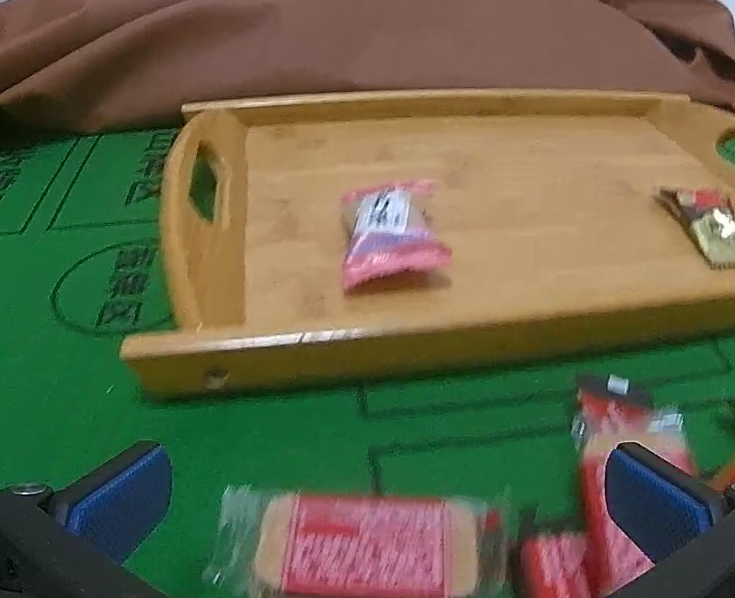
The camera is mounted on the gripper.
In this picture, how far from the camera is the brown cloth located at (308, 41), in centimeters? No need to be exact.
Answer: 46 centimeters
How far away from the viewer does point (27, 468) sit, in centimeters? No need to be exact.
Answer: 21 centimeters
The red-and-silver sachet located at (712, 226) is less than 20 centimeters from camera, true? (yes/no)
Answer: no
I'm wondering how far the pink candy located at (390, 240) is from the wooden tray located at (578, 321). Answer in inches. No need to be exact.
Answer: 3 inches
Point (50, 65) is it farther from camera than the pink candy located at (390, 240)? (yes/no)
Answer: yes
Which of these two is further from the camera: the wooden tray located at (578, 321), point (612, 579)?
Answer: the wooden tray located at (578, 321)
